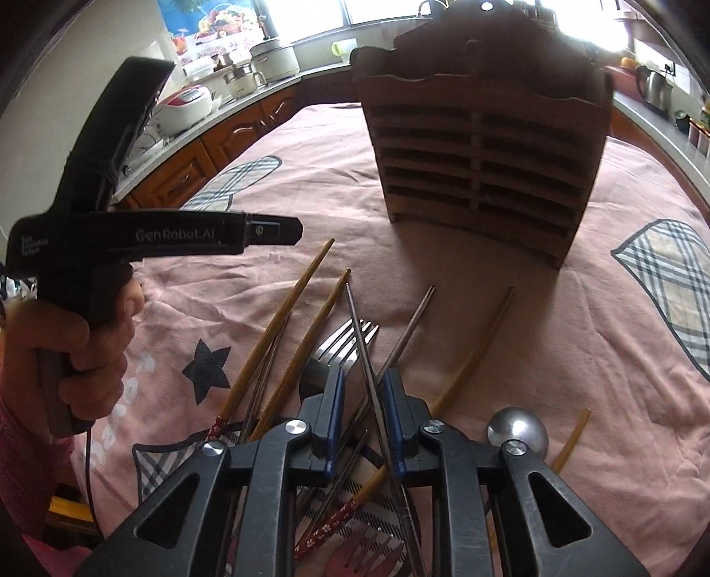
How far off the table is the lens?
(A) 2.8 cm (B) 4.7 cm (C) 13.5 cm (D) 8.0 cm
(C)
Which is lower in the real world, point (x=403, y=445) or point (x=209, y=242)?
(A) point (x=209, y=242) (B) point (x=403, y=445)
(B)
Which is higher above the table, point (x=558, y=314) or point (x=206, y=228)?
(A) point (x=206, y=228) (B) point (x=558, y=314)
(A)
